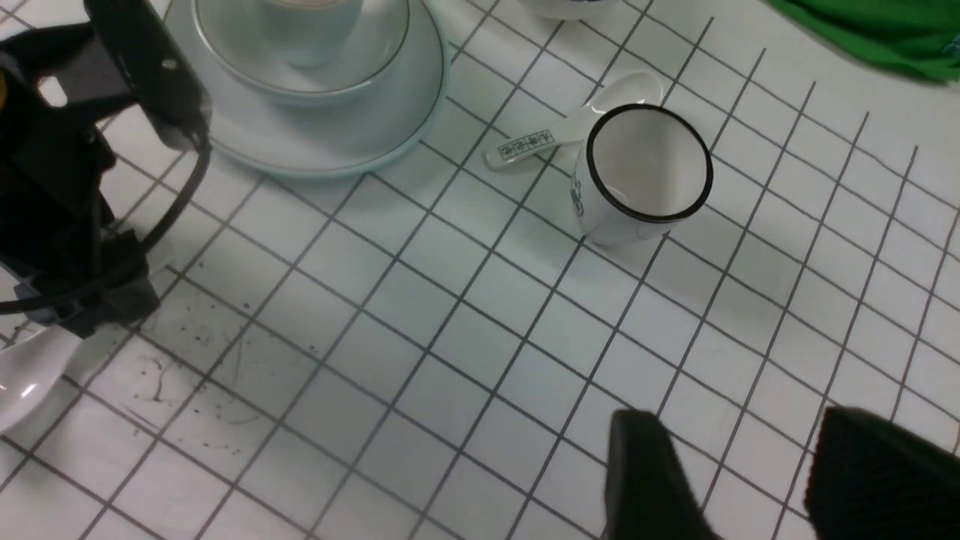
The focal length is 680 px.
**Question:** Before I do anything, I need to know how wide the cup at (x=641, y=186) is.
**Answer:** about 86 millimeters

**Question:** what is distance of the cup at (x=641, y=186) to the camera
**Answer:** about 444 millimeters

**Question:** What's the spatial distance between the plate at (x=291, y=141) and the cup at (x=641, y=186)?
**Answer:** about 226 millimeters

